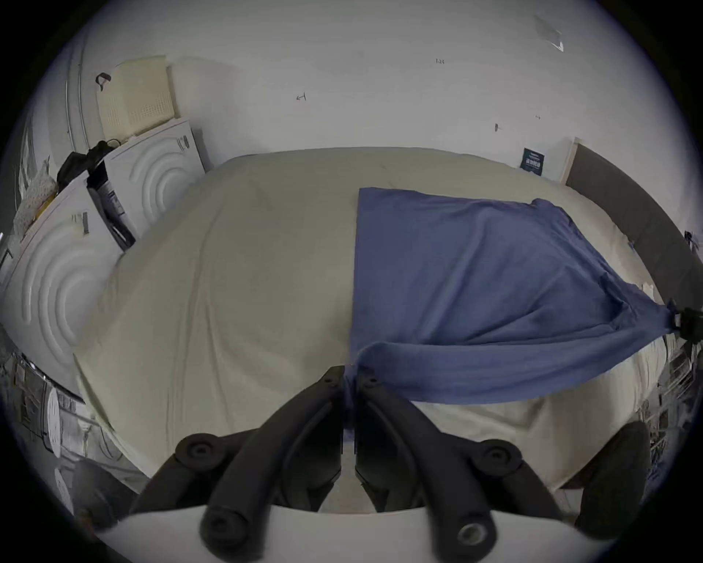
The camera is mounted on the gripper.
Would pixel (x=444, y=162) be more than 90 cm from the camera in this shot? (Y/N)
N
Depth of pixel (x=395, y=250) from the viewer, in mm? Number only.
286
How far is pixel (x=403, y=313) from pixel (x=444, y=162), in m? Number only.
0.690
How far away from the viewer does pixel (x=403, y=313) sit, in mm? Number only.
222
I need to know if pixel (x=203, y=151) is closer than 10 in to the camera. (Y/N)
N
